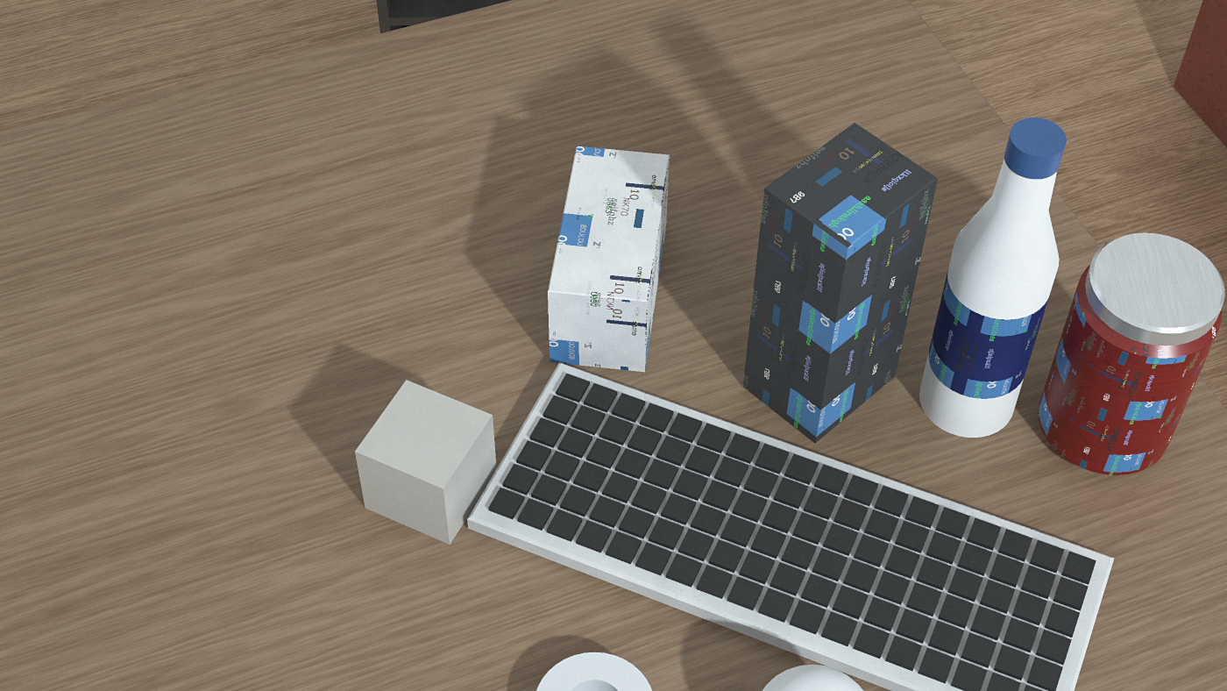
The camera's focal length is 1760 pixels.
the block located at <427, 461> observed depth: 1.012 meters
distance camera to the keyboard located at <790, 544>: 1.028 meters
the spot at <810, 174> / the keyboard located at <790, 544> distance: 0.217 meters
